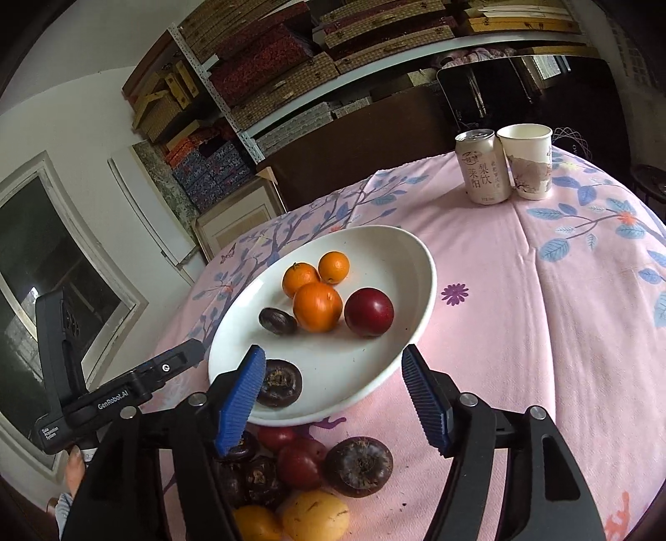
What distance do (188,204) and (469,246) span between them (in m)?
1.687

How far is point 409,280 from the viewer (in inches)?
9.29

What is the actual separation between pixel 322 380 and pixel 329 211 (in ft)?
1.164

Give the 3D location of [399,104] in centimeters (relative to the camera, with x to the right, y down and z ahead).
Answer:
(26.5, -73.1, 83.6)

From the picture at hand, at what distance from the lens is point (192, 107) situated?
3.425 ft

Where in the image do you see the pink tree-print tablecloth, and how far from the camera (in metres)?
[541,332], 0.140 metres

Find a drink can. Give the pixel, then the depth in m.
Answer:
(483,167), 0.245 m

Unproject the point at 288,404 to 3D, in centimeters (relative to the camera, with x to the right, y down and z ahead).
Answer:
(-3.9, 10.1, 19.5)

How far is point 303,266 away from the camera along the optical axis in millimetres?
296

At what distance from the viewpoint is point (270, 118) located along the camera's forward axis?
0.988 metres

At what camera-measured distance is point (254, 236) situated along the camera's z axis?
23.65 inches

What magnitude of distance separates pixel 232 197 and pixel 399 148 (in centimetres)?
86.2

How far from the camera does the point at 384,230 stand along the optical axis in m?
0.287

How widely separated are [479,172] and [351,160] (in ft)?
2.932

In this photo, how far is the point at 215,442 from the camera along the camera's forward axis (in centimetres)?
5.9

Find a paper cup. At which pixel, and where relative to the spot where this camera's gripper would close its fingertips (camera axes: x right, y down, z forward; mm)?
(526, 160), offset (216, -176, 75)

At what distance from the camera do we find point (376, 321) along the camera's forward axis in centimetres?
19.7

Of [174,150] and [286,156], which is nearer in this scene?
[286,156]

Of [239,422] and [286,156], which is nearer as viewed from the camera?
[239,422]

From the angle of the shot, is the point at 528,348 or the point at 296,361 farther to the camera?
the point at 296,361
